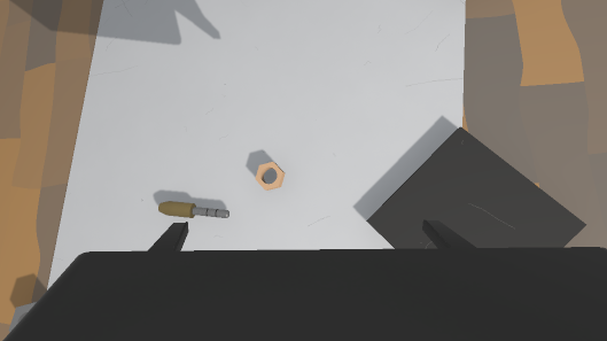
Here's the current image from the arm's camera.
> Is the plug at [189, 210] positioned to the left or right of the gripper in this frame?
Left, as far as I can tell.
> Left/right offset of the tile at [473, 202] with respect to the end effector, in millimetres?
122 millimetres to the right, approximately.
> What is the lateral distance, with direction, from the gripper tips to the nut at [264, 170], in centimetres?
1.6 centimetres to the left, roughly.
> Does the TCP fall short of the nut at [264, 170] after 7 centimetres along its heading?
Yes.
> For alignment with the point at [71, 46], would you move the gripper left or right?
Left.
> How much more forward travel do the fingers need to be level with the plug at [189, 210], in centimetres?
Estimated 13.3 centimetres.
